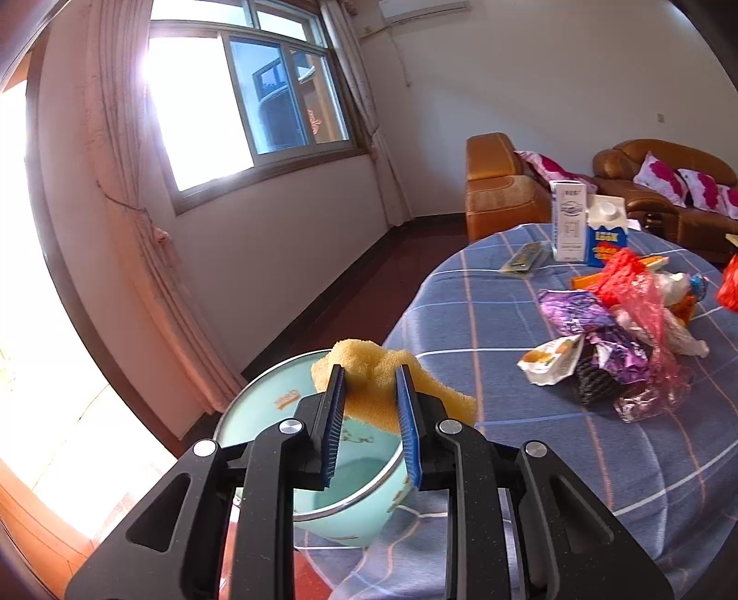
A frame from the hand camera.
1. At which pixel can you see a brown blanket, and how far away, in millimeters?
can't see any brown blanket
2. Where in the image do you see the yellow sponge, and how far from the camera (in millimeters)?
369,369, 123 mm
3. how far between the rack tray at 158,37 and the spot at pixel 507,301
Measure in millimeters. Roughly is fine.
not in view
4. What's the length of the vector from the spot at pixel 391,141 to the white carton at 570,222, in millimeters? Roughly is fine.
2462
